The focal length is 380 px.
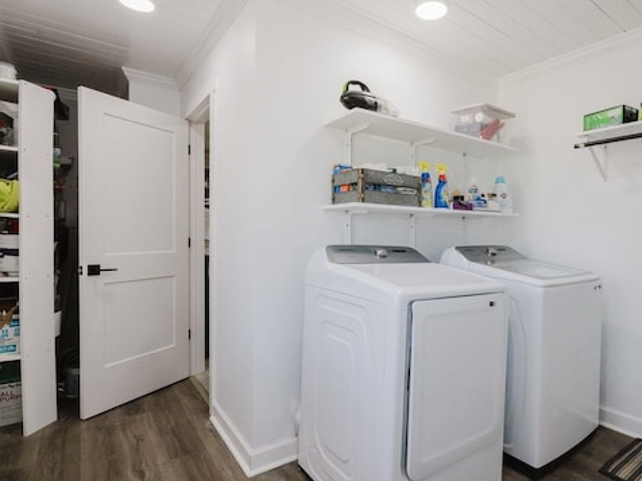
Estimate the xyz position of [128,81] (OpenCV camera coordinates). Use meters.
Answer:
(-1.41, -1.19, 2.98)

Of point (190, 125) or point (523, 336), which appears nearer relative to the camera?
point (523, 336)

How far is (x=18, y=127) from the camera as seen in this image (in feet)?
7.53

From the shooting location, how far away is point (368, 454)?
1.40 meters

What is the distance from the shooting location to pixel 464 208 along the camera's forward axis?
2.29 meters

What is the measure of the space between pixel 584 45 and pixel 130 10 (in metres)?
2.68

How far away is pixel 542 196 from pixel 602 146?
1.54ft

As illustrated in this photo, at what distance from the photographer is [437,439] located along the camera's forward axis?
1.38 m

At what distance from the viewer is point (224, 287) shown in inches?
89.3

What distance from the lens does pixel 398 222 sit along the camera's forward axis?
7.51ft

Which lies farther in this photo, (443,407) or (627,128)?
(627,128)

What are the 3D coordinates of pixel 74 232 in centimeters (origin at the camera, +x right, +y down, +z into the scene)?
(-198, -6, 329)

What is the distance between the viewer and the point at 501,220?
9.02 feet

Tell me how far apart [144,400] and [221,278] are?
1.15 metres

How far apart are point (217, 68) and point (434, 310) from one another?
6.19 ft

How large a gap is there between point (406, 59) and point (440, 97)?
364 millimetres

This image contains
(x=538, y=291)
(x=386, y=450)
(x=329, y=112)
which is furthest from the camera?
(x=329, y=112)

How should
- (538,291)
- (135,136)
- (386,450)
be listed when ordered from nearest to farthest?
1. (386,450)
2. (538,291)
3. (135,136)

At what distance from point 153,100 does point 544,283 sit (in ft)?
9.84

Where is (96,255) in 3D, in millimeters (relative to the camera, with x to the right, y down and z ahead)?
(-1384, 94, 2514)

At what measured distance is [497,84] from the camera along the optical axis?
2.81m

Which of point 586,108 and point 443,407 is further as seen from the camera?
point 586,108

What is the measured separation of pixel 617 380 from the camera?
2.12m
